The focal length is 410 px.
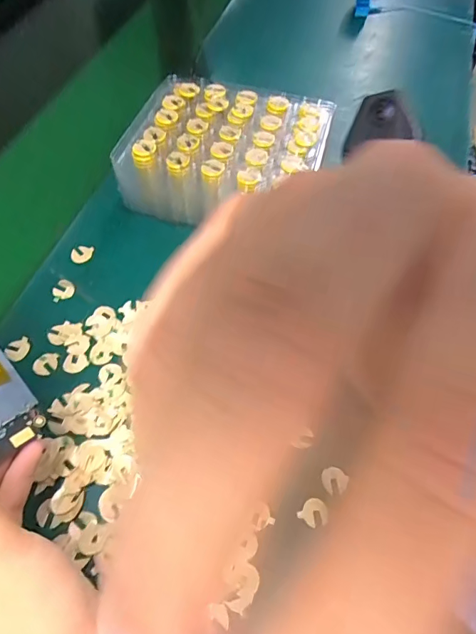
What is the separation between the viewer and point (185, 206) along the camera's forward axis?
0.364 meters

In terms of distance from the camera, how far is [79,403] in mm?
292

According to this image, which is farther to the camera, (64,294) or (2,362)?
(64,294)

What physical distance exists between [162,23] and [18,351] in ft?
1.362

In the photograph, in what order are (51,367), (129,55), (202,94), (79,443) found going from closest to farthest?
(79,443) → (51,367) → (202,94) → (129,55)

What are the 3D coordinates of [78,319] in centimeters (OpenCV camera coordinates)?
(-13.2, 0.2, 33.6)

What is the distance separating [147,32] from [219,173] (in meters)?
0.300

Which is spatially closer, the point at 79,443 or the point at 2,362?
the point at 2,362

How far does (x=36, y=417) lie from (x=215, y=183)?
0.224 metres

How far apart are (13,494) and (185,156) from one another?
27.8 centimetres

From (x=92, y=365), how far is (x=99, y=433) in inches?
2.29

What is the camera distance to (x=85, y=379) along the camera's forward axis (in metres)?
0.306

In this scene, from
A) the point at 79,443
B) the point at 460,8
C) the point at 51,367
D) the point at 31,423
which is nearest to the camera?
the point at 31,423

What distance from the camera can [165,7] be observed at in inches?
18.20

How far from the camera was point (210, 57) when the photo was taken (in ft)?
3.755

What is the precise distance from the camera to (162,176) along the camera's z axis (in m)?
0.350

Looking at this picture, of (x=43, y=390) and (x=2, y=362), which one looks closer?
(x=2, y=362)

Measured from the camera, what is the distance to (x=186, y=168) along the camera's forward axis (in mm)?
343

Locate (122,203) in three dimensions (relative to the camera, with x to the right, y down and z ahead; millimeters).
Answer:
(-108, -106, 381)

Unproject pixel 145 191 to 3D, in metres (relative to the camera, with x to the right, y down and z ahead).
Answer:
(-0.082, -0.112, 0.362)

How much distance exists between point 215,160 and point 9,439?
258mm

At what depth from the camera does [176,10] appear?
0.458 metres

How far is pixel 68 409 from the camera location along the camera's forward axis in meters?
0.290
